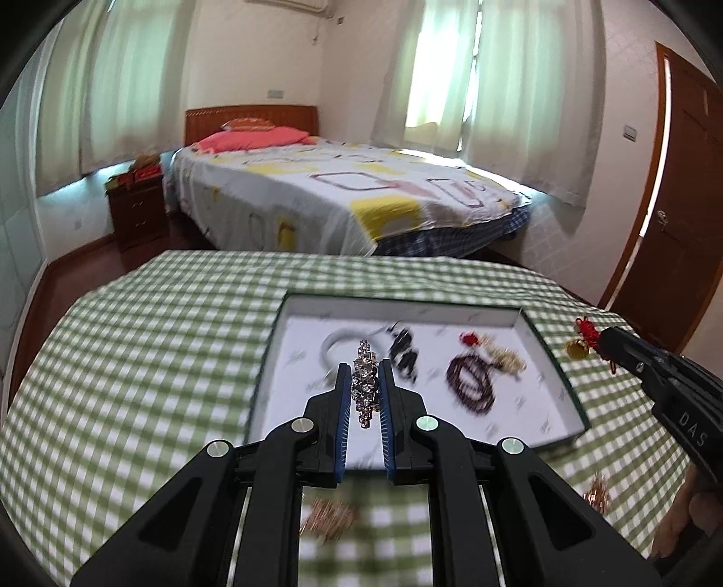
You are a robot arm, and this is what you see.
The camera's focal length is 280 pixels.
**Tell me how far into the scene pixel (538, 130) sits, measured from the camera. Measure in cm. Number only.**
114.1

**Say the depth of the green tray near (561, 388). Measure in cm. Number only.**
25.7

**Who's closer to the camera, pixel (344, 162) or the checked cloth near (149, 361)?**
checked cloth near (149, 361)

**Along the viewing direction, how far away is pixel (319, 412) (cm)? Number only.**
8.3

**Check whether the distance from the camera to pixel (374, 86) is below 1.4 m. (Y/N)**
N

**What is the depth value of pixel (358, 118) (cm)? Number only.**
207.5

